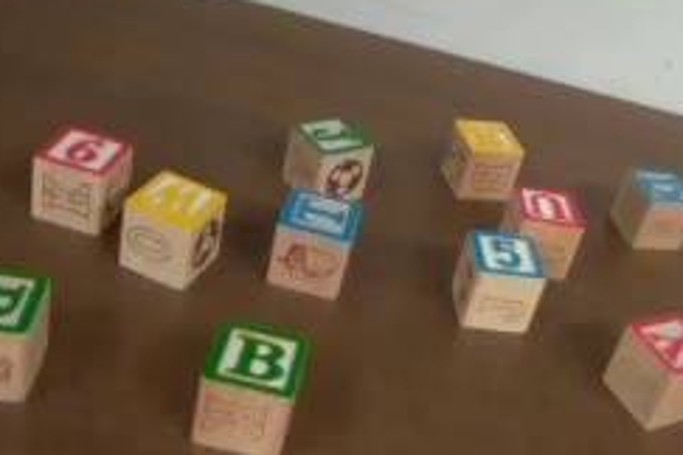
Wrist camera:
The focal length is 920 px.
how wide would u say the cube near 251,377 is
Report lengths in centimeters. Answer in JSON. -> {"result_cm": 2.9}
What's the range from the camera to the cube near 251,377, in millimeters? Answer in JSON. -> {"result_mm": 291}
